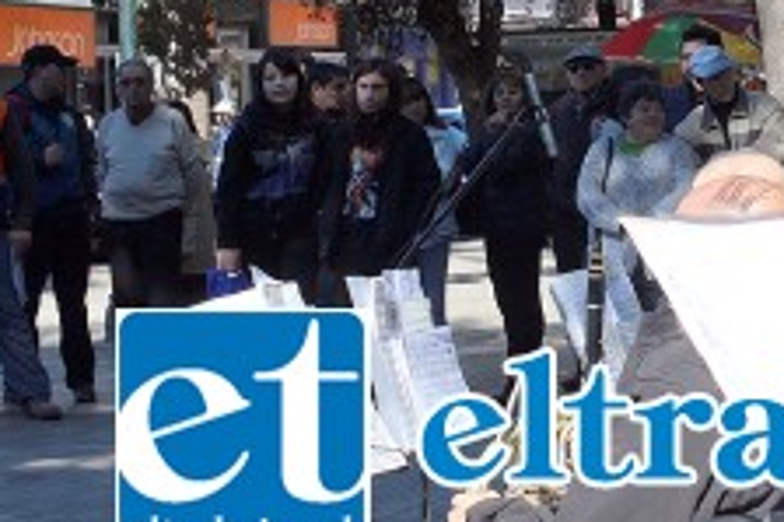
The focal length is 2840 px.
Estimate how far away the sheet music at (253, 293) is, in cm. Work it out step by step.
Edge pixels: (196, 306), (307, 305)
True span ≈ 25.7 cm
Span in the image = √((307 - 196)² + (306 - 305)²) = 111 px
Distance = focal length × true span / span in the image = 2840 × 25.7 / 111 = 657.5 cm
